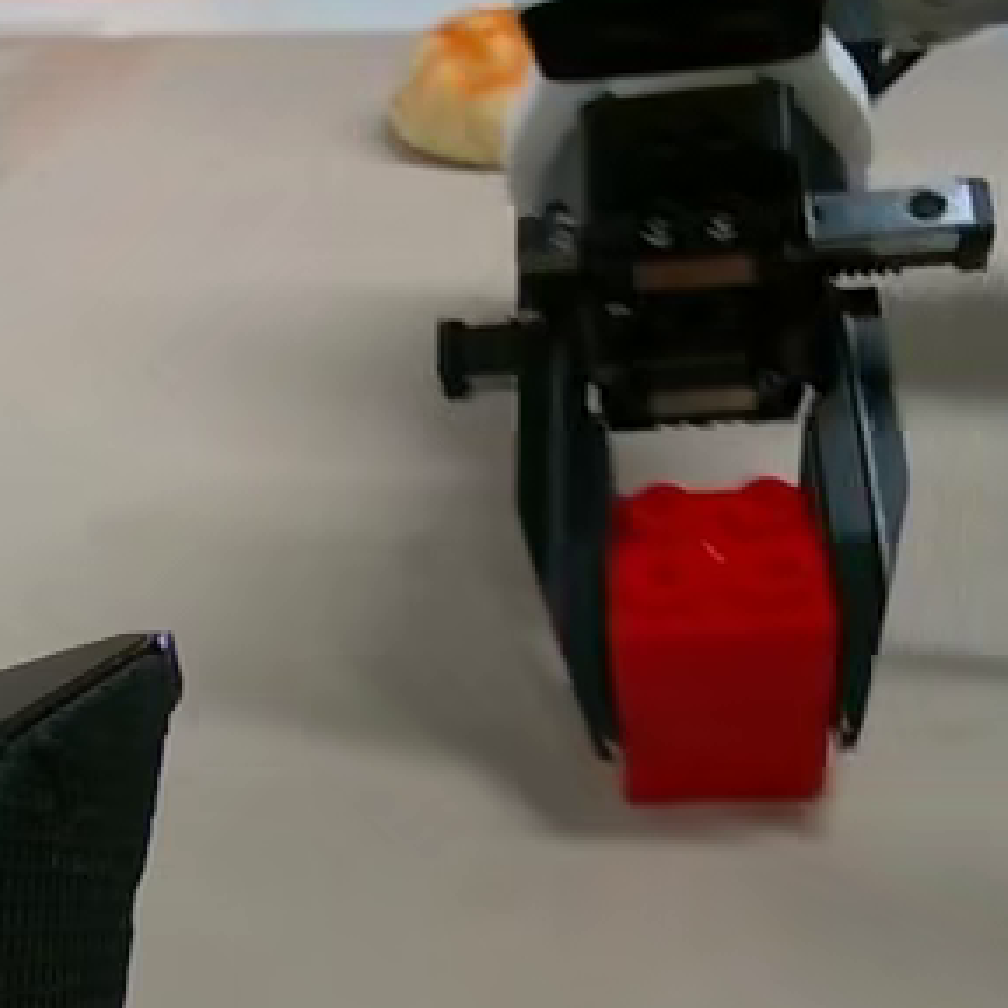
How much does the red block at 719,582 measure along its longest side in inches? No need to be exact. Just the number.
=> 2
Planning a pinch grasp: is the red block at 719,582 narrower than the 2 inches finger gap? Reply YES or NO.
=> YES
